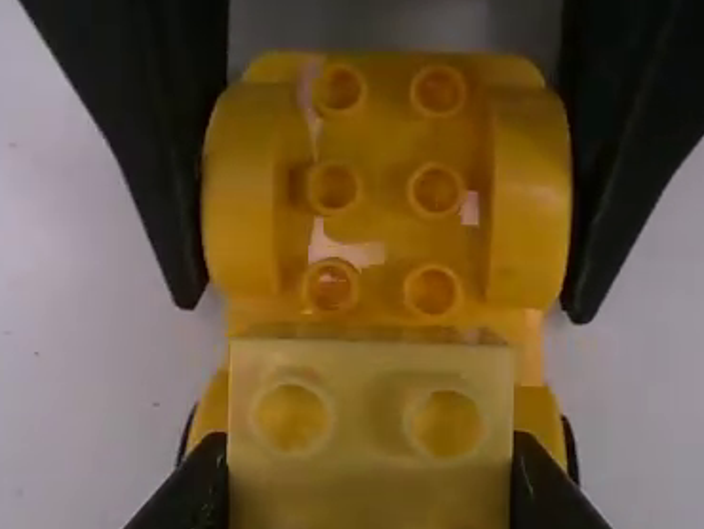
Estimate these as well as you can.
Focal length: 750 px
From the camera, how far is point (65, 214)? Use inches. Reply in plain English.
Point (65, 214) has a depth from the camera of 5.7 in.
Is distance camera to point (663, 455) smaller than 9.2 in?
yep
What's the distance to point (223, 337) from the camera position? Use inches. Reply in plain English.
Judging by eye, point (223, 337) is 5.6 in from the camera.
